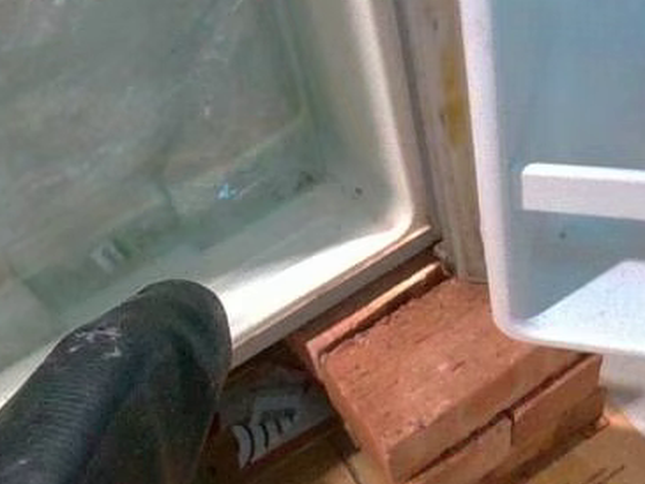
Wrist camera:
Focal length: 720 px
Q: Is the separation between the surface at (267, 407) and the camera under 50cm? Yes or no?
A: no
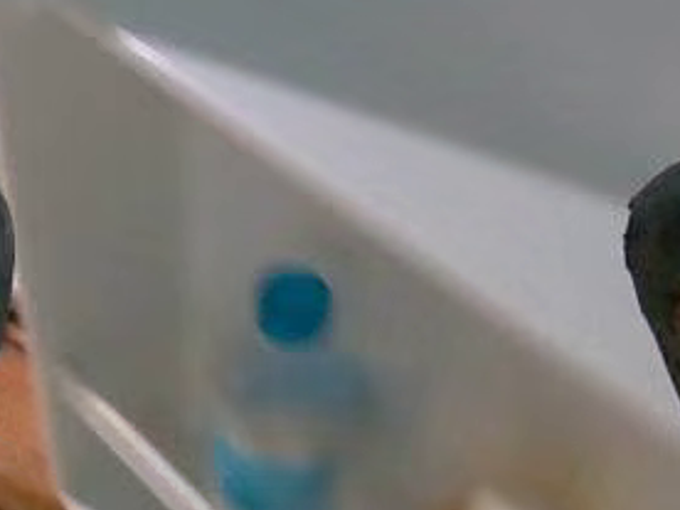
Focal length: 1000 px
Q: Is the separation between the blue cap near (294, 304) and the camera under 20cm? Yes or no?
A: no
